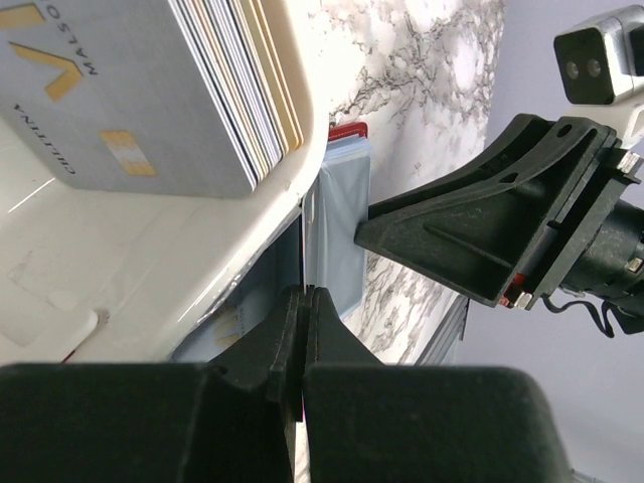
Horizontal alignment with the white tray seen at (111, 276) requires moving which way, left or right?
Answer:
Left, no doubt.
